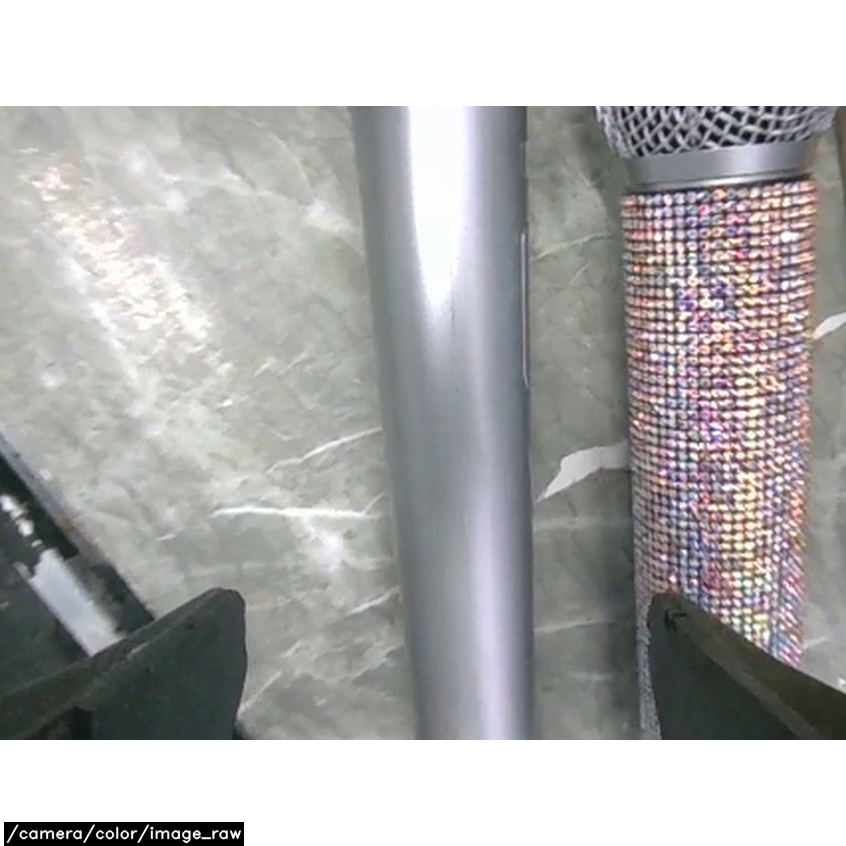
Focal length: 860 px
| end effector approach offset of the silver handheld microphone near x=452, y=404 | 4.8 cm |
